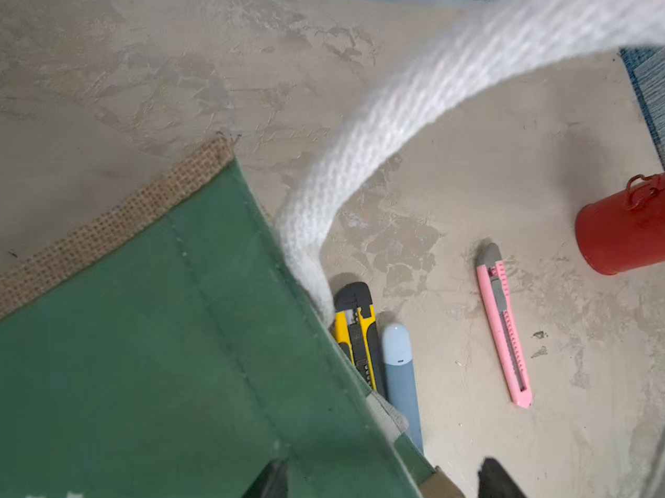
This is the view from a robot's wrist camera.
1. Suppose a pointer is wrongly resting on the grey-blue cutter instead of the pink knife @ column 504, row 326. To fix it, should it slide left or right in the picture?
right
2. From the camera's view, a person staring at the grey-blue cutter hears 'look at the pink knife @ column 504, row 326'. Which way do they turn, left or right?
right
